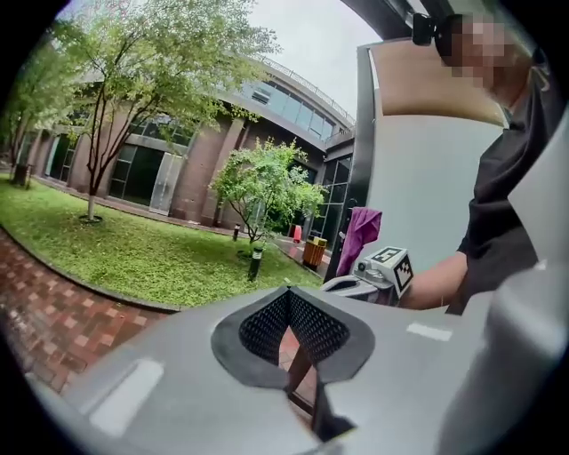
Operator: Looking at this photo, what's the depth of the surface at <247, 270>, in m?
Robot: Roughly 2.299 metres.
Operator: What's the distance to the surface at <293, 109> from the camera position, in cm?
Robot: Roughly 596.7 centimetres from the viewpoint.
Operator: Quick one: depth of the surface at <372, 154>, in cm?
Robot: Roughly 42.5 centimetres.
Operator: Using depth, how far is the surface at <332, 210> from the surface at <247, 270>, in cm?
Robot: Roughly 503.3 centimetres.
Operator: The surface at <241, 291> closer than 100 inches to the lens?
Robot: Yes.
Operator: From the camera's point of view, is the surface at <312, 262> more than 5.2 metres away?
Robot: No.
